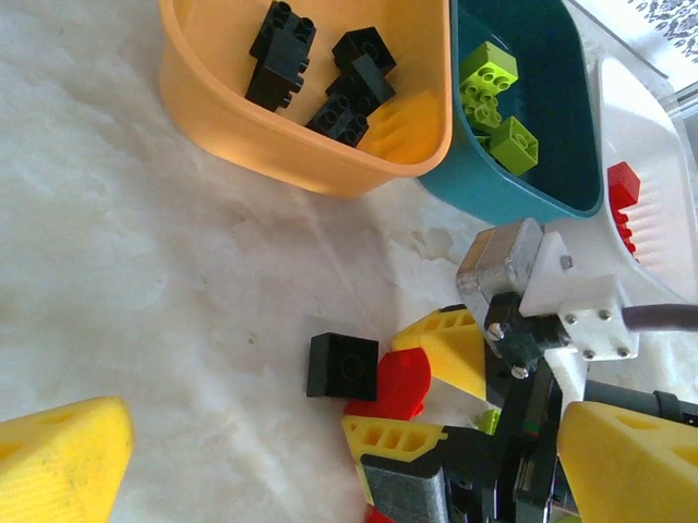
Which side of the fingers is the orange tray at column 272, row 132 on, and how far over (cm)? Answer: left 3.3 centimetres
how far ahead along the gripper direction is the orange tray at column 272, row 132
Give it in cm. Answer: around 13.0 centimetres
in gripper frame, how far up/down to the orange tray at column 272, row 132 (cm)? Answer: up 4.1 centimetres
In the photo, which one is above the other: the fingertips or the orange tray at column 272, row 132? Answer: the orange tray at column 272, row 132
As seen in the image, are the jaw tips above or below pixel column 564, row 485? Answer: above
